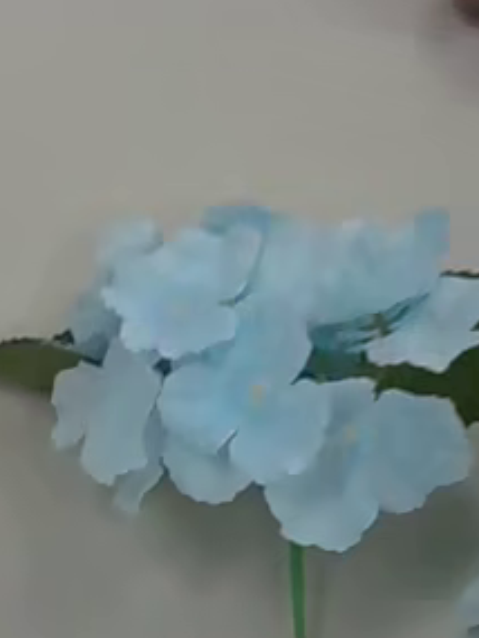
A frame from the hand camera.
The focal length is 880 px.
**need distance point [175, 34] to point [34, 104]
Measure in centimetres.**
9.3 cm

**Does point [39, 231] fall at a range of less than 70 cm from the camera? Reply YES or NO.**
YES

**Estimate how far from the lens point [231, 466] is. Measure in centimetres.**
23.9 cm

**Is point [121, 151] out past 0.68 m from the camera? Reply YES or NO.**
NO

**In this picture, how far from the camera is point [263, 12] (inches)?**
19.8 in

